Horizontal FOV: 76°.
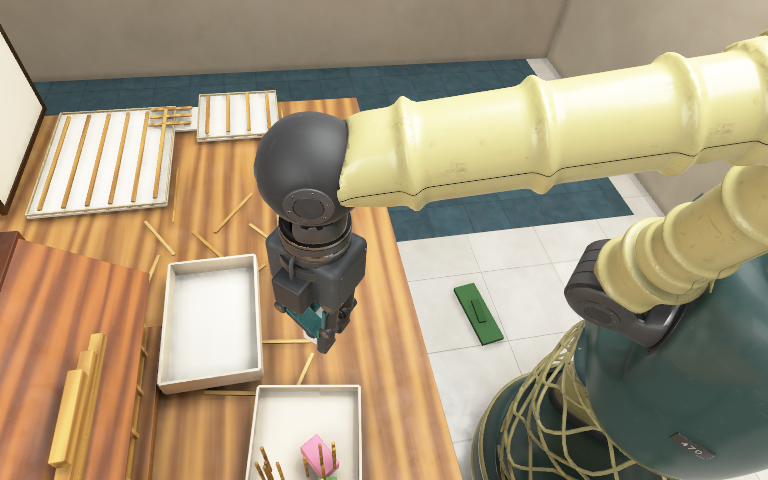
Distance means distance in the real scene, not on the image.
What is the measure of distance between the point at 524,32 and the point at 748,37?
1384 mm

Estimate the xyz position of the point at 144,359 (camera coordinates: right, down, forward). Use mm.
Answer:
(-436, 218, 888)

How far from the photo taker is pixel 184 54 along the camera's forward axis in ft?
8.804

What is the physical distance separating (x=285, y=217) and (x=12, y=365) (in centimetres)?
51.0

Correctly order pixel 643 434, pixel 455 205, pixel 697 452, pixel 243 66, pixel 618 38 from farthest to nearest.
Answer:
pixel 243 66 > pixel 618 38 > pixel 455 205 > pixel 643 434 > pixel 697 452

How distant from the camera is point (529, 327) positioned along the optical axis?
1.880 meters

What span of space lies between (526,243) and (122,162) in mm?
1597

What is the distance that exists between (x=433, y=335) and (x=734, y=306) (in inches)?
48.69

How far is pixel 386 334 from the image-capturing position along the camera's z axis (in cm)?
98.9

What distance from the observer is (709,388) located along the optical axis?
2.318ft

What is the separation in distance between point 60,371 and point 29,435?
0.088 m

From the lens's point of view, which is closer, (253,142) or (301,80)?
(253,142)

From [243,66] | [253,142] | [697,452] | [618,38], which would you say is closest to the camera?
[697,452]

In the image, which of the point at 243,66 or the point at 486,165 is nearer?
the point at 486,165

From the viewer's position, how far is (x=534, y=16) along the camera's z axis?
2.929 metres

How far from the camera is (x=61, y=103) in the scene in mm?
2538

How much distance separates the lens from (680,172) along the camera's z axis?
0.336m

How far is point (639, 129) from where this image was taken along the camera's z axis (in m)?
0.315

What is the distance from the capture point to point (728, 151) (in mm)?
325

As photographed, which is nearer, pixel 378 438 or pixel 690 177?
pixel 378 438

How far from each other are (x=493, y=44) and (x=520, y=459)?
248.5 centimetres

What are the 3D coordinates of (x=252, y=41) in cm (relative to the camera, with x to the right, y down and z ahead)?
(-72.9, -110.0, 270.3)

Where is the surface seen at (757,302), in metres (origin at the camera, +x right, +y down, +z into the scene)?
(0.491, 0.082, 0.642)
